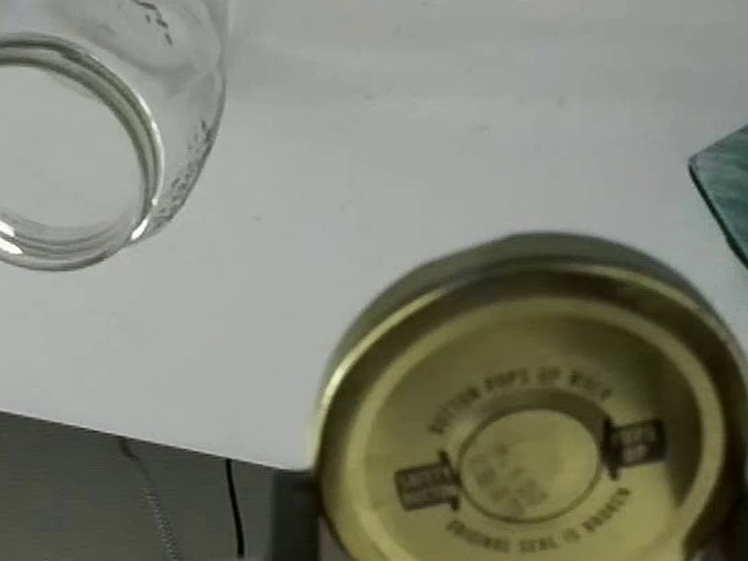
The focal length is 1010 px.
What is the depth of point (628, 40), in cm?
40.7
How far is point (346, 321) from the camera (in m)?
0.491
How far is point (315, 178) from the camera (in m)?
0.445
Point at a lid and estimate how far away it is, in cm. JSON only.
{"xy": [533, 438], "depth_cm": 15.0}
